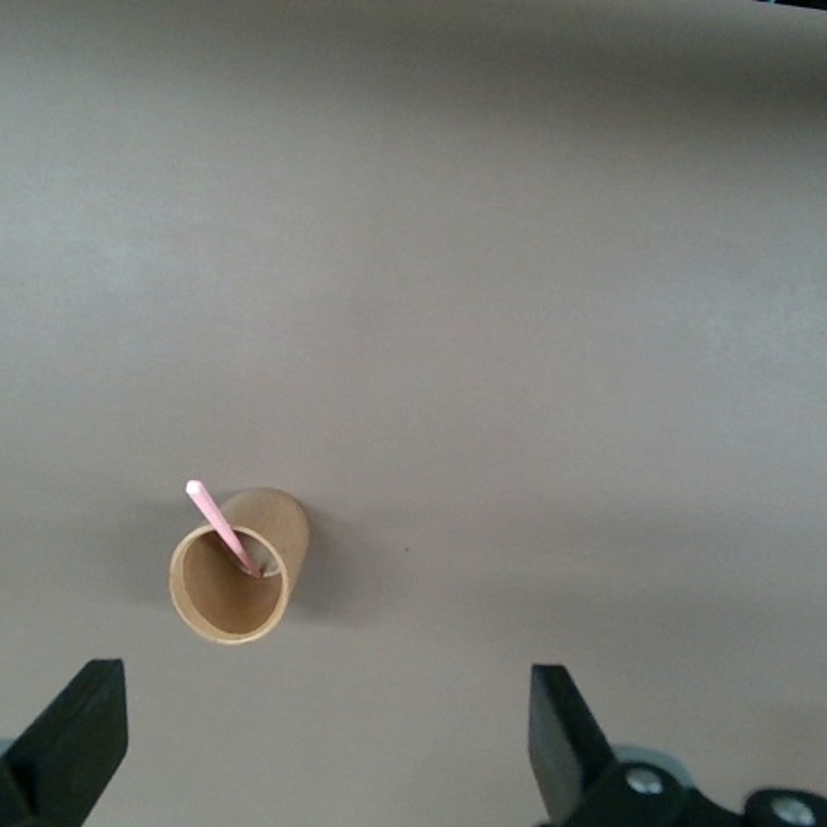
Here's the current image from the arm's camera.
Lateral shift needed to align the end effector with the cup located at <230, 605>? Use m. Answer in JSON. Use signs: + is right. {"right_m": -0.092}
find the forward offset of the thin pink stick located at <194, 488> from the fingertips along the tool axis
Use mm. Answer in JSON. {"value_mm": 238}
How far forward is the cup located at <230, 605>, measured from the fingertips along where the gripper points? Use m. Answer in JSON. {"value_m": 0.312}
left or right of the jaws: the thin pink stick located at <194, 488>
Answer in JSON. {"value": "left"}
